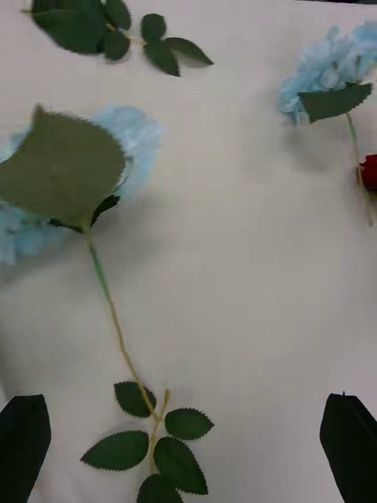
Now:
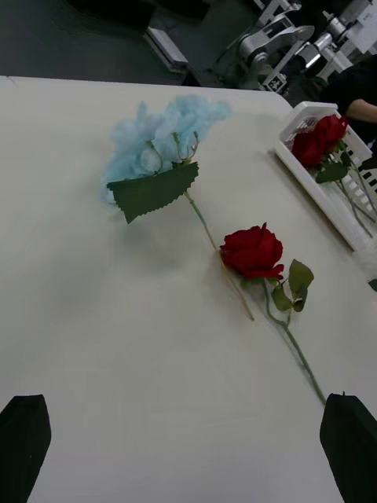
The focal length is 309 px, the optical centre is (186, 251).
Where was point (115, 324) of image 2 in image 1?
[277, 198]
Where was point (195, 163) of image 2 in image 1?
[369, 84]
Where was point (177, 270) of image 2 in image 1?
[322, 174]
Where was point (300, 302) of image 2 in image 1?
out of view
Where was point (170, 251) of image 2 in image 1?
[319, 158]
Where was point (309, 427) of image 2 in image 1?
out of view
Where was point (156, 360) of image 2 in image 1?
[298, 229]
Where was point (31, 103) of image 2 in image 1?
[235, 19]
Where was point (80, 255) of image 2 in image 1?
[260, 145]
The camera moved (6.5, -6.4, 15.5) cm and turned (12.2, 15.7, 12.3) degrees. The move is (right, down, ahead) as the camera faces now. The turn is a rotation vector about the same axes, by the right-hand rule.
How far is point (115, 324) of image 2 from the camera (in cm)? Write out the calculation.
Same point in image 1: (277, 198)
Lens distortion: small
Corrected for the turn = (277, 198) rotated by (-12.2, -15.7, -12.3) degrees = (184, 257)
Shift in x = 184 - 115 = 69 px
Pixels from centre = 184 - 186 = -2 px
Depth = (focal length * move right - pixels from centre * move ahead) / shift = (309 * 6.5 - (-2) * 15.5) / 69 = (2008.5 - (-31)) / 69 = 2039.5 / 69 = 29.6 cm
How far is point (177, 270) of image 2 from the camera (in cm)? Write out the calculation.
Same point in image 1: (322, 174)
Lens distortion: small
Corrected for the turn = (322, 174) rotated by (-12.2, -15.7, -12.3) degrees = (217, 228)
Shift in y = 228 - 270 = -42 px
Pixels from centre = 228 - 251 = -23 px
Depth = (focal length * move down - pixels from centre * move ahead) / shift = (309 * (-6.4) - (-23) * 15.5) / (-42) = (-1977.6 - (-356.5)) / (-42) = -1621.1 / (-42) = 38.6 cm
